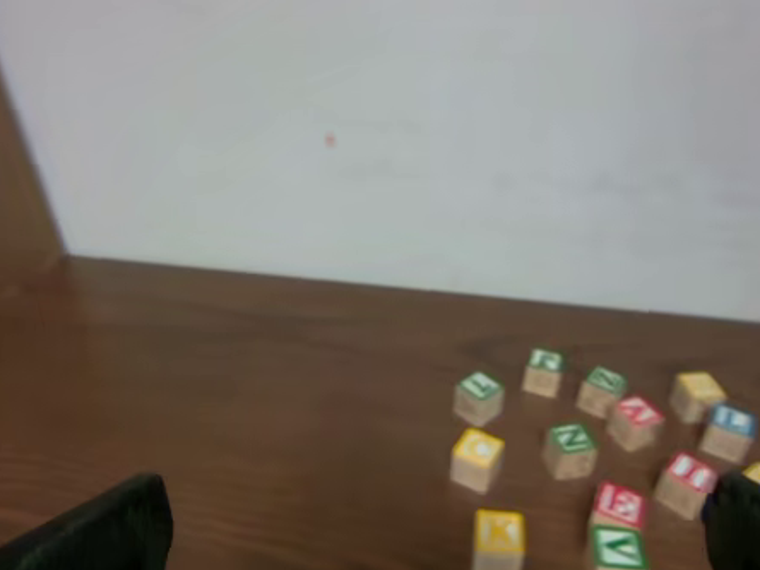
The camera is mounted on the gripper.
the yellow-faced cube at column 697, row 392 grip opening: 4.3 centimetres
